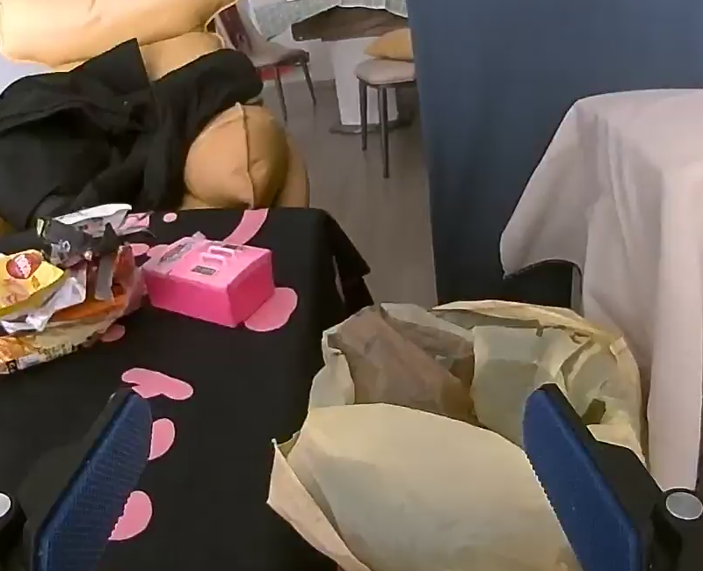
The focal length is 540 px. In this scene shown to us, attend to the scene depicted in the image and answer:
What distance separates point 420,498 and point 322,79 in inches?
156.89

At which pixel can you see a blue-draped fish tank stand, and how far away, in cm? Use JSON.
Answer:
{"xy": [643, 12], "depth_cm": 45.0}

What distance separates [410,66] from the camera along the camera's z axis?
213.4 cm

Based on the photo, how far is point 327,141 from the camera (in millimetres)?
2954

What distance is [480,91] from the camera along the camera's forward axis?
526 millimetres

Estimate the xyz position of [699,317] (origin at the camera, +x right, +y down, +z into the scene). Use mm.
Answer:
(203, 22, 271)

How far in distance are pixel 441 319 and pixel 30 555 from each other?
40.1cm

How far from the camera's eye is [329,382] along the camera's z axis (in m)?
0.378

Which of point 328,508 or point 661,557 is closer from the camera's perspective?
point 661,557

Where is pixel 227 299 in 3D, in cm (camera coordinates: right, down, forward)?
(-10.7, 1.3, 46.2)

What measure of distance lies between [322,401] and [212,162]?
0.485 m

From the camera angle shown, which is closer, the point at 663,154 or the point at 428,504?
the point at 428,504

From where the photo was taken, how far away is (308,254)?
1.955ft

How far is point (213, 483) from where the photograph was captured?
1.067 ft

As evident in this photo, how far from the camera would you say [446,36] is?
50.2 centimetres

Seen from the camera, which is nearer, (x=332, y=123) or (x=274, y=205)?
(x=274, y=205)

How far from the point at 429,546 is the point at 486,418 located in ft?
0.427

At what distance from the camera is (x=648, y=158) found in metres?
0.320

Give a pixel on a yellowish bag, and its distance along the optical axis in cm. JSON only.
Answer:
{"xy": [459, 452], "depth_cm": 26.8}
